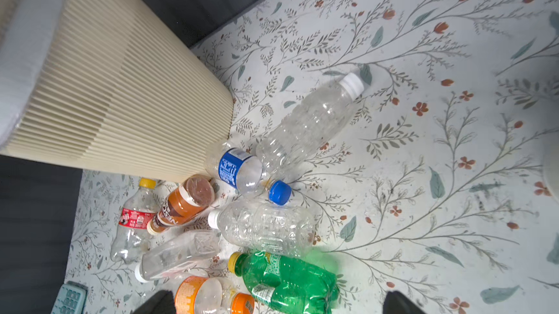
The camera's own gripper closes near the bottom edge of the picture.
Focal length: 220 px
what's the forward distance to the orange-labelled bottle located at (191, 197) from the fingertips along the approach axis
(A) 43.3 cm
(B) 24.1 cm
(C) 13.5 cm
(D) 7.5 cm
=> B
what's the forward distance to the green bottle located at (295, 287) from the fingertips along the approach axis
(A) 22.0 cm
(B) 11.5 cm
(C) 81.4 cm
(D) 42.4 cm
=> B
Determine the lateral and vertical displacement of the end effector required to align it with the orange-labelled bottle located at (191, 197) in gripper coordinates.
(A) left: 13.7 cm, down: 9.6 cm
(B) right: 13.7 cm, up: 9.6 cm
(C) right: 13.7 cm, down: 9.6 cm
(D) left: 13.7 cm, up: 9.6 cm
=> A
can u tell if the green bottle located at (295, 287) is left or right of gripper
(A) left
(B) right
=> B
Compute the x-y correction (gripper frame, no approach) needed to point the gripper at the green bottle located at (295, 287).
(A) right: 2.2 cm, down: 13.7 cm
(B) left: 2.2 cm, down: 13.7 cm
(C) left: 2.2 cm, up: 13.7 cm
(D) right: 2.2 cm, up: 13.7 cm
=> A
